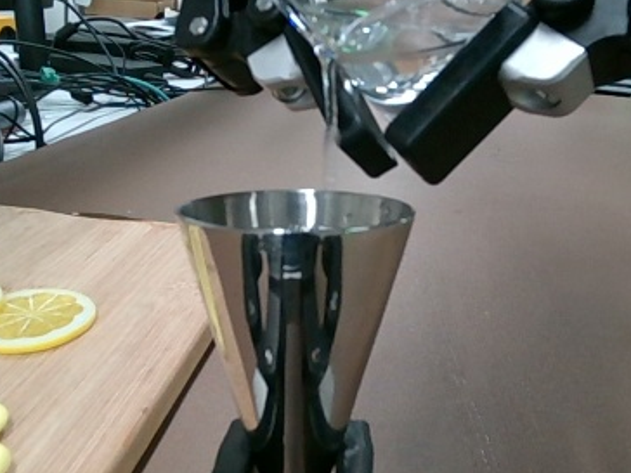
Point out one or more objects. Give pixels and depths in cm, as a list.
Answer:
- steel cone-shaped jigger (293, 286): 11.4 cm

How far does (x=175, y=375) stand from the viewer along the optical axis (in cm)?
30.1

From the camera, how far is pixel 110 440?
25.6cm

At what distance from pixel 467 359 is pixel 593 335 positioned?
3.43 inches

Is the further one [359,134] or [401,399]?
[401,399]

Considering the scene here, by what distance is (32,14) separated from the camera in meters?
0.989

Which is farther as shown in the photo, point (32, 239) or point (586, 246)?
point (586, 246)

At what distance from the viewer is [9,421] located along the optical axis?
0.262 meters

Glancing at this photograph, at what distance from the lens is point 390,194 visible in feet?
2.026

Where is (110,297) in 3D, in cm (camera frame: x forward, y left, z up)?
(36.0, 10.8, -3.2)

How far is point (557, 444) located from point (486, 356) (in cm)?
7.2

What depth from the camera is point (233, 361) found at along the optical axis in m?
0.126

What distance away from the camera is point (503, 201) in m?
0.619

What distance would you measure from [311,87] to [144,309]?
19.8 cm

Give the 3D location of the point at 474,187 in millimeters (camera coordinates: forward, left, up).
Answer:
(656, -156, 48)

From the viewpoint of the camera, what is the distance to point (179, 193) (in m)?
0.582

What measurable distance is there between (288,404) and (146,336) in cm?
21.7

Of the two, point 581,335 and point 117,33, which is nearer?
point 581,335
